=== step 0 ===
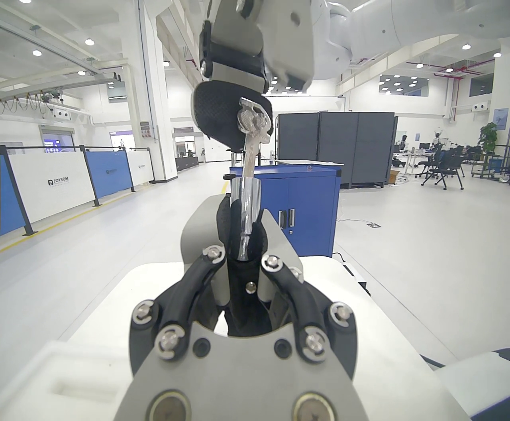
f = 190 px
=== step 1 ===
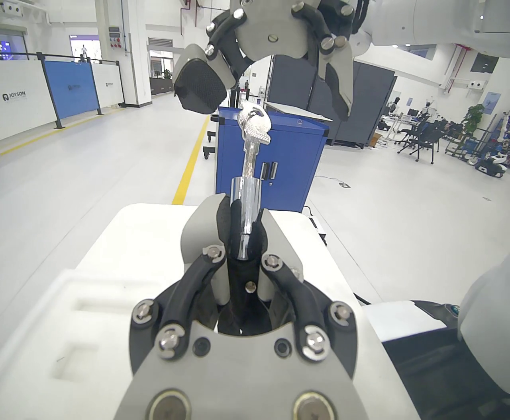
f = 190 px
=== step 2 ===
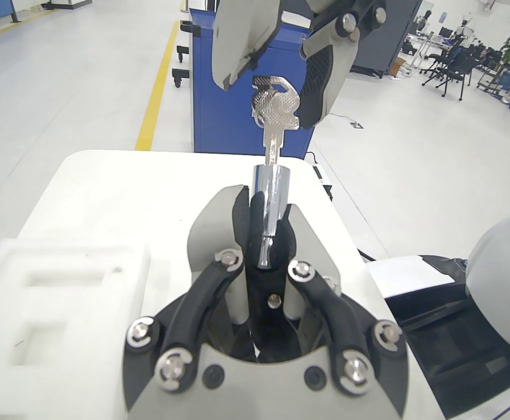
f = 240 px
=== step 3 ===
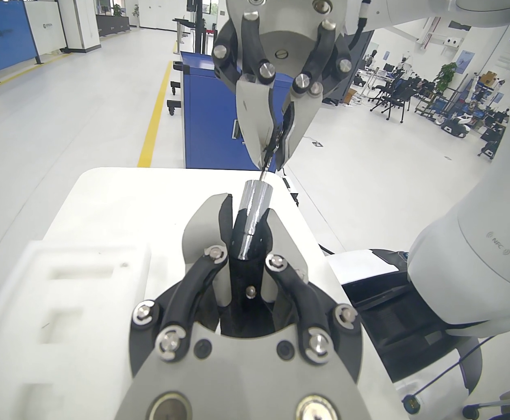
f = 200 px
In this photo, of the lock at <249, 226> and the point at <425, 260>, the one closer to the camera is the lock at <249, 226>.
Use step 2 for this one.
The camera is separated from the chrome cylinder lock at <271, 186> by 0.1 metres.
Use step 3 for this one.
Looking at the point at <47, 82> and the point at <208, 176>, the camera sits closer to the point at <208, 176>.
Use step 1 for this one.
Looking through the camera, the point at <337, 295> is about 0.4 metres away.
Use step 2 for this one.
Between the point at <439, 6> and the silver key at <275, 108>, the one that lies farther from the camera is the point at <439, 6>.
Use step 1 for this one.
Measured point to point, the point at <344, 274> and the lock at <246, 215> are 1.5 metres apart.
